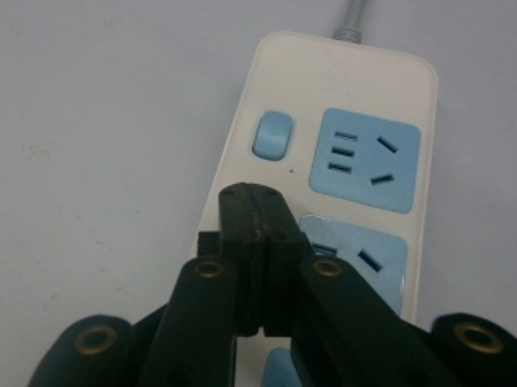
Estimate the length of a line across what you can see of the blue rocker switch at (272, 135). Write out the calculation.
Actual size ≈ 1.1 cm
Opposite edges: (258, 131), (287, 139)
Size in pixels = √((287 − 258)² + (139 − 131)²) = 30 px
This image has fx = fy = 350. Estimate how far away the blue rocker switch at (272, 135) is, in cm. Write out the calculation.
Depth = focal length × actual size ÷ size in pixels = 350 × 1.1 ÷ 30 = 12.8 cm
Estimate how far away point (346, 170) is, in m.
0.118
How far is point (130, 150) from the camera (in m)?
0.160
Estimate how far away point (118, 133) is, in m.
0.164
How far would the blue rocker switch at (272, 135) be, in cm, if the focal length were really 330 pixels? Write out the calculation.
Depth = focal length × actual size ÷ size in pixels = 330 × 1.1 ÷ 30 = 12.1 cm
